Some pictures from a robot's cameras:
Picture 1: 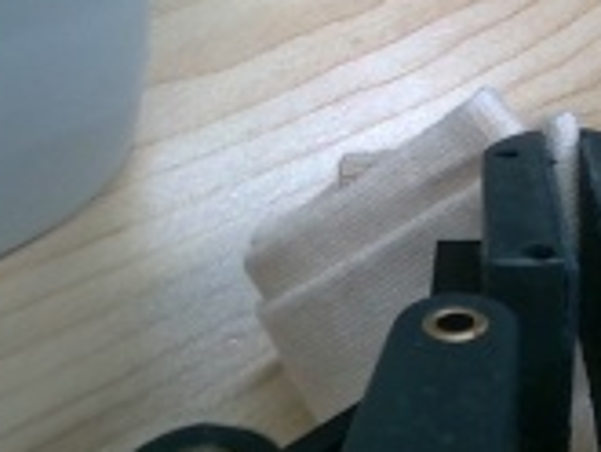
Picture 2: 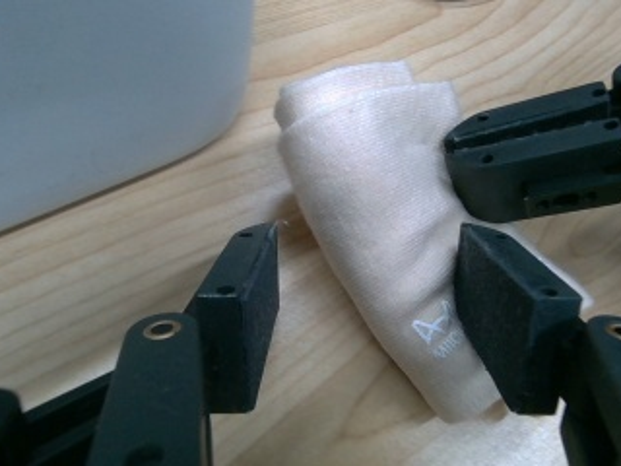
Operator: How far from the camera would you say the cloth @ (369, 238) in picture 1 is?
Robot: approx. 0.109 m
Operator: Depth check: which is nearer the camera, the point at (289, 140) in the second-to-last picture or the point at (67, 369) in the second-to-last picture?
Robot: the point at (67, 369) in the second-to-last picture
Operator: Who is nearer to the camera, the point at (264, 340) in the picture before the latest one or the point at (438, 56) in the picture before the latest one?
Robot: the point at (264, 340) in the picture before the latest one
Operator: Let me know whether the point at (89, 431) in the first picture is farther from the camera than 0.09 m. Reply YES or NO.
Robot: YES
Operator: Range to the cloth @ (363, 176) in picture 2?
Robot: approx. 0.098 m
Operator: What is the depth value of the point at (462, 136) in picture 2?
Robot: approx. 0.109 m
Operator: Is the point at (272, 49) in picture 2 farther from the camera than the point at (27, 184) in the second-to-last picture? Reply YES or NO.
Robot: YES
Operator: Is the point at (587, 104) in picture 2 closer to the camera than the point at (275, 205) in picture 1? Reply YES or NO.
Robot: YES
